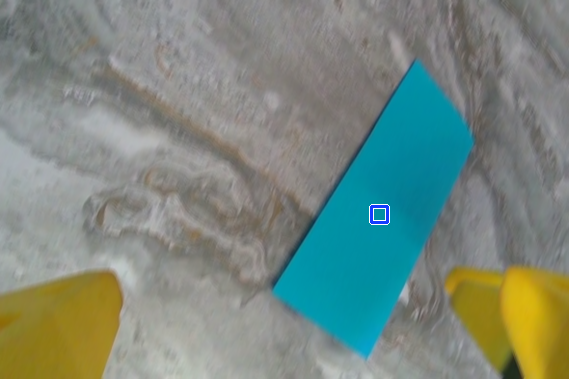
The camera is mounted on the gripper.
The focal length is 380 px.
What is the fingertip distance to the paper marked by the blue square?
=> 7.1 inches
